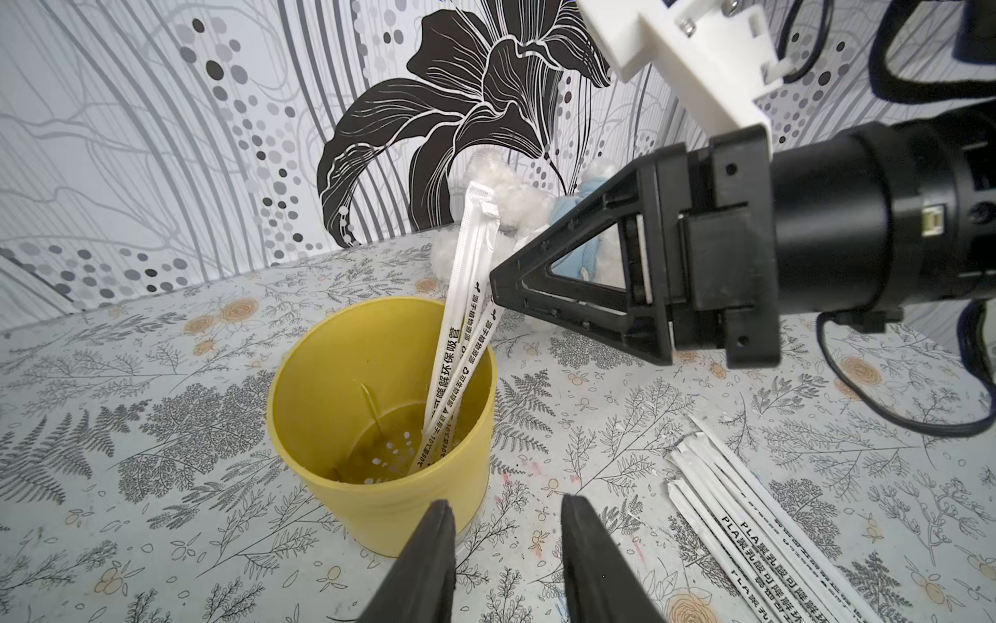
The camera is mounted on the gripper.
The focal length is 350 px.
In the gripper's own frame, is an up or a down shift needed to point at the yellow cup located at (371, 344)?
down
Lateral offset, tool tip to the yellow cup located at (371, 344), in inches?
left by 3.5 inches
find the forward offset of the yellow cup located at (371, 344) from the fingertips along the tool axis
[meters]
0.141 meters
